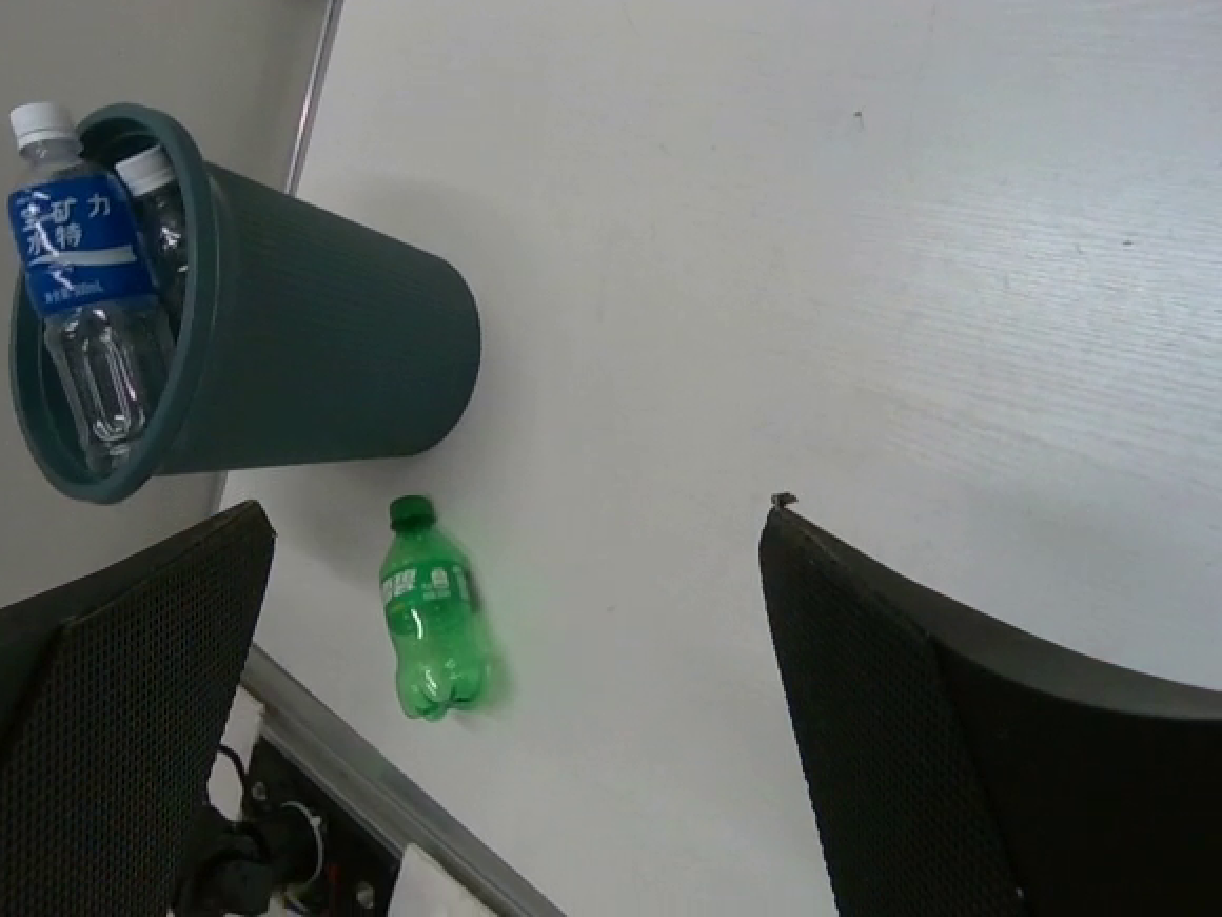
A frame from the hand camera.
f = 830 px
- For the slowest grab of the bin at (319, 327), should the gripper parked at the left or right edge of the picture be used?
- right
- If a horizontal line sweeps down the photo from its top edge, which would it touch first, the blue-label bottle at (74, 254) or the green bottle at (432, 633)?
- the blue-label bottle
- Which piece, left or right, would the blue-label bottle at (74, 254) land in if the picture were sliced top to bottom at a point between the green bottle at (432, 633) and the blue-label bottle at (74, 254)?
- left
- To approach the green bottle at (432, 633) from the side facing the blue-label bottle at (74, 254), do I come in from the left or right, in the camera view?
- left
